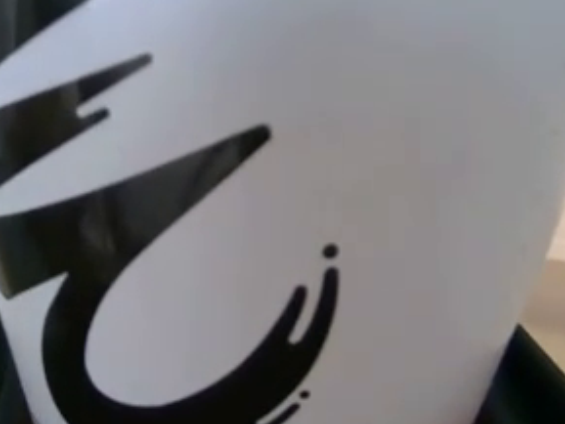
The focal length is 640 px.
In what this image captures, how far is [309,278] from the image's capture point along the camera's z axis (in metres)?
0.061

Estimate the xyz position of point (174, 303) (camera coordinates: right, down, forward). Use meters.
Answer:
(-0.011, 0.009, 0.061)

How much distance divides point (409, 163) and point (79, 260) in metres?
0.032

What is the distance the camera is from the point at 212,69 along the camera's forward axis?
0.172ft

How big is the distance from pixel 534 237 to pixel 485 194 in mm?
11

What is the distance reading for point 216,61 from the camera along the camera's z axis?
0.052 meters

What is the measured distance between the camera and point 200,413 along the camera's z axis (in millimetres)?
66

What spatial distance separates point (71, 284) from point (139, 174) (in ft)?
0.048

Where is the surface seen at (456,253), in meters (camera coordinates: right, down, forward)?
(0.016, 0.004, 0.064)

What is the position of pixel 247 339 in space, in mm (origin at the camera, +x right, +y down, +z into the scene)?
(-4, 13, 63)

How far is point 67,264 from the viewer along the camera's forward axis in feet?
0.200

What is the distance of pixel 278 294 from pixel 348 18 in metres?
0.025

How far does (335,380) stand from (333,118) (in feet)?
0.091

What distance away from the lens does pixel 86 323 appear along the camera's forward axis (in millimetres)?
63

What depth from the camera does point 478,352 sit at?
2.91 inches

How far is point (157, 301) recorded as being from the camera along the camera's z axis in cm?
6.1

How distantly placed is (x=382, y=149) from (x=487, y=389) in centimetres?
4.4

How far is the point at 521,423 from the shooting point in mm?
84
